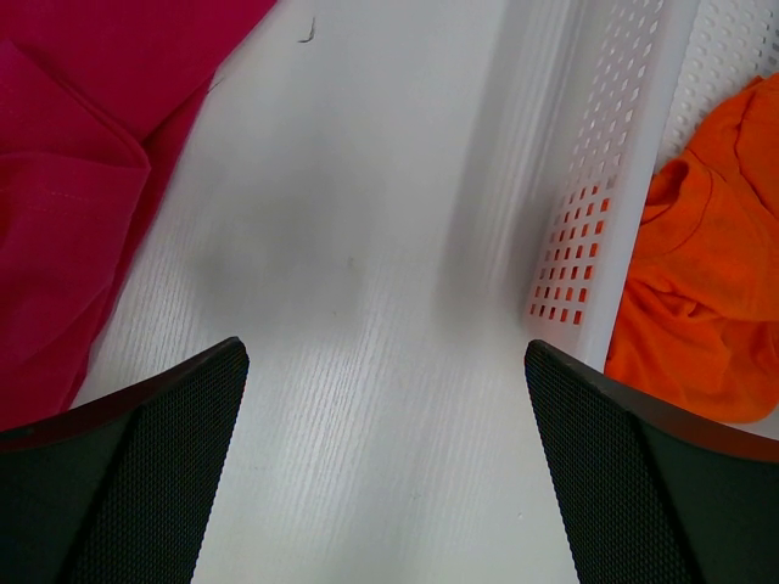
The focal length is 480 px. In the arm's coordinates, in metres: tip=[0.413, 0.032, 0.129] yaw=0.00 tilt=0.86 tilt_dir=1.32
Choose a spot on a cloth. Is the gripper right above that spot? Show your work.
Cloth: pixel (696, 331)
Going straight down, the gripper lands at: (328, 314)
Offset right in the image: about 0.186 m
Offset up in the image: about -0.008 m
Image right, in the arm's axes = (cos(yaw), sin(yaw)) = (cos(0.00), sin(0.00)) = (1.000, 0.000)
Image up, in the arm's axes = (-sin(yaw), cos(yaw)) = (0.000, 1.000)
Move = offset right * image right + offset up * image up = 0.186 * (1.000, 0.000) + (-0.008) * (0.000, 1.000) = (0.186, -0.008) m
New position = tip + move = (0.413, 0.032) + (0.186, -0.008) = (0.599, 0.024) m
Distance to move = sqrt(0.186^2 + (-0.008)^2) = 0.186 m
Lined up (within 0.02 m)? 0.186 >= 0.02, so no
